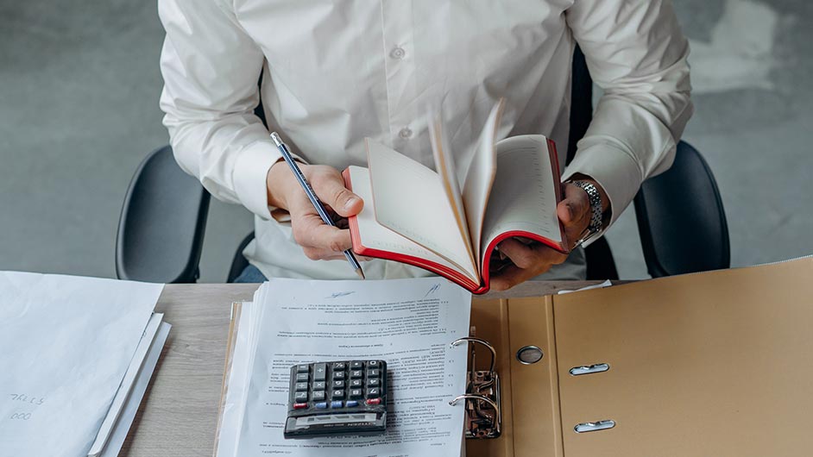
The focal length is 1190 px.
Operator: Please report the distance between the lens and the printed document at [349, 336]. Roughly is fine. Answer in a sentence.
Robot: Along the camera's viewing axis, the printed document at [349, 336] is 43in out.
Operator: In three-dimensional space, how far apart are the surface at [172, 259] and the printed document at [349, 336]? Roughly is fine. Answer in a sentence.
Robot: Measured in 3D, the distance from the surface at [172, 259] to the printed document at [349, 336] is 11in.
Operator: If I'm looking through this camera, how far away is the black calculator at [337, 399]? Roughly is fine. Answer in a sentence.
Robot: From the lens, the black calculator at [337, 399] is about 40in away.
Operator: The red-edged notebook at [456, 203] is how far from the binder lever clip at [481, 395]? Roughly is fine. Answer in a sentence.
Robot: Measured in 3D, the distance from the binder lever clip at [481, 395] to the red-edged notebook at [456, 203] is 7in.
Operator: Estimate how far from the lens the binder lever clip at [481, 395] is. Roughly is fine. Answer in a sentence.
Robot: The binder lever clip at [481, 395] has a depth from the camera of 41in.
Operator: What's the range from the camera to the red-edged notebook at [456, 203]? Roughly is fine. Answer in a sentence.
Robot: From the lens, the red-edged notebook at [456, 203] is about 39in away.
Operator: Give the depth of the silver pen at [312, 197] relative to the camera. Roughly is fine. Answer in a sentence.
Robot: Looking through the camera, the silver pen at [312, 197] is about 44in away.
